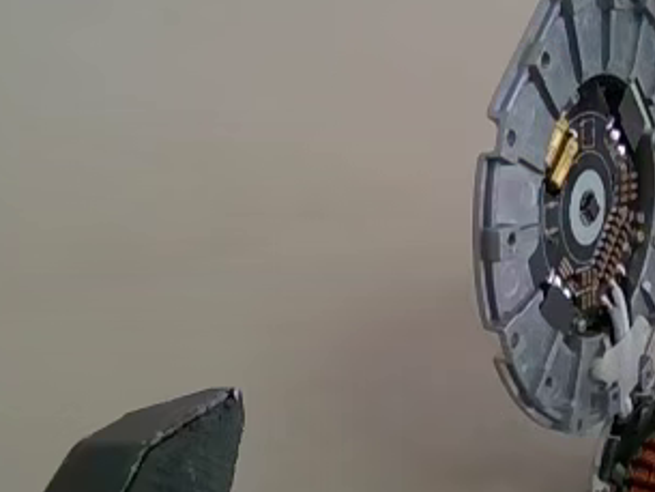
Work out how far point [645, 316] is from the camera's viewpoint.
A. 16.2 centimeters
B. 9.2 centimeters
A. 16.2 centimeters
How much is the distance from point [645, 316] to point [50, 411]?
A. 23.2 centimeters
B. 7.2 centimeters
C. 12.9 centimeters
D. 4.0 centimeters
C. 12.9 centimeters
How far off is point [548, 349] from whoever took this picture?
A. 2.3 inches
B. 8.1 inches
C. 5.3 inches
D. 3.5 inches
C. 5.3 inches
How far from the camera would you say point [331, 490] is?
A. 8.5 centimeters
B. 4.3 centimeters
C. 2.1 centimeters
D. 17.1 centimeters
D. 17.1 centimeters
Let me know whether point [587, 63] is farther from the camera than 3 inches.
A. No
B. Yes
B. Yes
